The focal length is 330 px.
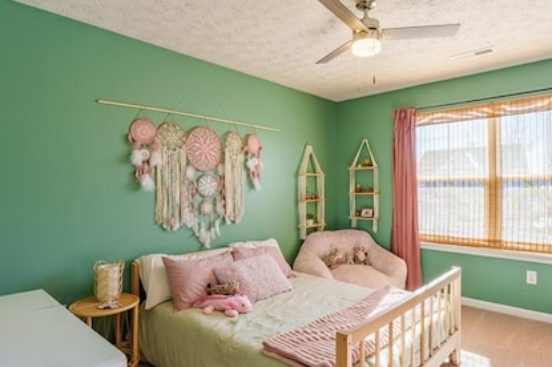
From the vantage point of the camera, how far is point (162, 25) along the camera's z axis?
2.61m

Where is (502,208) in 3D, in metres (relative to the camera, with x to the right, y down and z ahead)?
(2.45, 0.27, 3.29)

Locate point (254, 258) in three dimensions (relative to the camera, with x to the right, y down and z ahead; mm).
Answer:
(-170, 665, 2877)

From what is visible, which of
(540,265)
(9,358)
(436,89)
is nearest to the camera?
(9,358)

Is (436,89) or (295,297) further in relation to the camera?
(436,89)

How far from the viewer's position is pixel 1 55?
2.30m

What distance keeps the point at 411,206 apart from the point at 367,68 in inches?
67.5

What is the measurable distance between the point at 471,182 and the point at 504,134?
60 cm

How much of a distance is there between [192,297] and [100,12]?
2.14 meters

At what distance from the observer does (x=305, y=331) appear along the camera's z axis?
75.3 inches

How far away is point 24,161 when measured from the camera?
236cm

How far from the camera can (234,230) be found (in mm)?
3475

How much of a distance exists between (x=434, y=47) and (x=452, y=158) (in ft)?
4.61

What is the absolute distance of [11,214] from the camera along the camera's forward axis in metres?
2.31

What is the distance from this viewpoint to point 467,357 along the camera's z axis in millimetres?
2477

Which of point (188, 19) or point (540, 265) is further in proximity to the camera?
point (540, 265)

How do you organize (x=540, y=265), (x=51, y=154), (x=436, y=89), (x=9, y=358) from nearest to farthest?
(x=9, y=358) < (x=51, y=154) < (x=540, y=265) < (x=436, y=89)

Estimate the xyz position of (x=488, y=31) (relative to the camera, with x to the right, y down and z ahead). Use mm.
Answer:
(1714, -1218, 2494)

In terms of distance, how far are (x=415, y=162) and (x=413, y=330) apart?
2.44 meters

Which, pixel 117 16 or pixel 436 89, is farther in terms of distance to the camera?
pixel 436 89

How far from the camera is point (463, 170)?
3550 millimetres

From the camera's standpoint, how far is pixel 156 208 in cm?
293

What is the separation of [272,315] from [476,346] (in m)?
1.87
